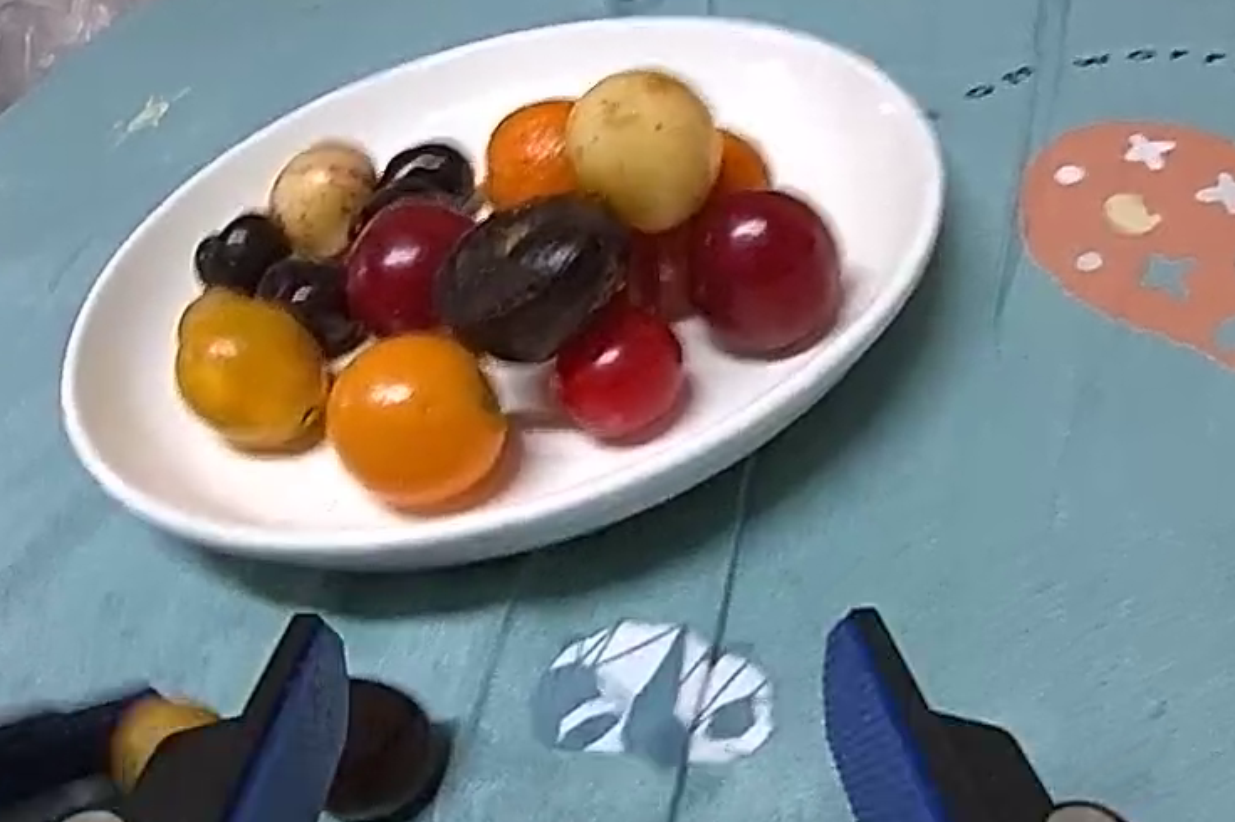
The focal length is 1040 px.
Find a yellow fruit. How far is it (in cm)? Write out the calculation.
Pixel: (638, 128)
Endpoints: (584, 96), (707, 195)
Span in the image = √((707 - 584)² + (195 - 96)²) = 158 px
Actual span ≈ 3.7 cm
Depth = focal length × actual span / span in the image = 1040 × 3.7 / 158 = 24.4 cm
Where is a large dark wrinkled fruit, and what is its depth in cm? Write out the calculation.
Pixel: (526, 280)
Endpoints: (465, 341), (599, 207)
Span in the image = √((599 - 465)² + (341 - 207)²) = 190 px
Actual span ≈ 4.1 cm
Depth = focal length × actual span / span in the image = 1040 × 4.1 / 190 = 22.4 cm
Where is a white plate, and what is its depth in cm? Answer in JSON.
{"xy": [843, 136], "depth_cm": 29.8}
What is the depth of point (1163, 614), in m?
0.171
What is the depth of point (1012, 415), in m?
0.221
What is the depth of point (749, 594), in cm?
20.3
